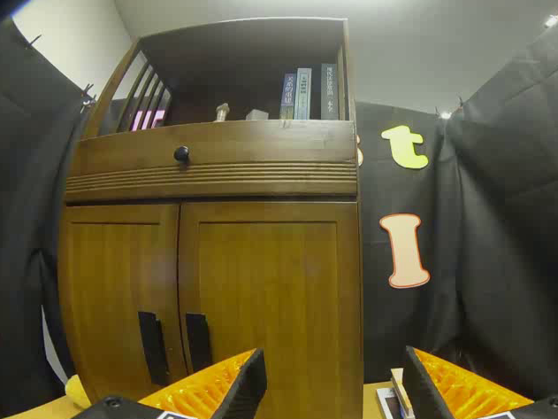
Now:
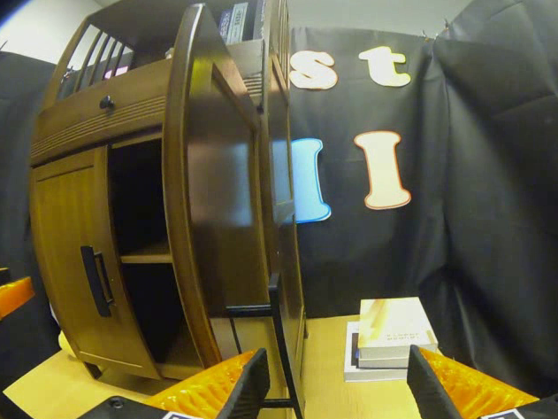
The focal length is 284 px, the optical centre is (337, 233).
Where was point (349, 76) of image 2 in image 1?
[374, 156]
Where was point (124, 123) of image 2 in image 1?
[205, 184]
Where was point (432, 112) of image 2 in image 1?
[446, 195]
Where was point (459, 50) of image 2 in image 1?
[474, 132]
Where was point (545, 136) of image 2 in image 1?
[555, 217]
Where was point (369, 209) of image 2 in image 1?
[393, 288]
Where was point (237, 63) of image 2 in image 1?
[324, 148]
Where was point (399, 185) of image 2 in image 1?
[419, 265]
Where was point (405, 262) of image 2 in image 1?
[419, 334]
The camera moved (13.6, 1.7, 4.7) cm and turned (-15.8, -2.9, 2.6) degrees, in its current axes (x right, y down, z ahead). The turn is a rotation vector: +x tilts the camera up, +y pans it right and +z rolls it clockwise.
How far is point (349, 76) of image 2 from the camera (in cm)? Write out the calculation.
Match in image 1: (374, 156)
Lens distortion: too large to triangulate
Estimated depth ≈ 95.2 cm
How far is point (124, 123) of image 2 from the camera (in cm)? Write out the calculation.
Match in image 1: (205, 184)
Lens distortion: too large to triangulate
Estimated depth ≈ 31.5 cm
